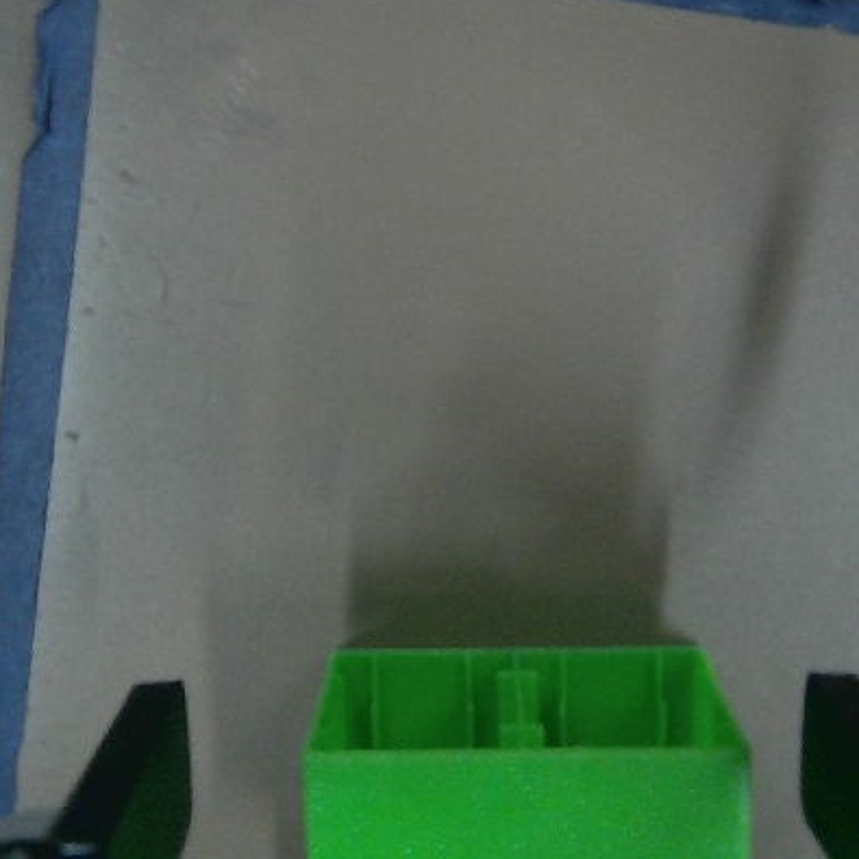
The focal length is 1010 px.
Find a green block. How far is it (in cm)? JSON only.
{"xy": [525, 788], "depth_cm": 14.0}
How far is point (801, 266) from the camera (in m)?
0.160
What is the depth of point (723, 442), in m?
0.165
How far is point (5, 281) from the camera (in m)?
0.167
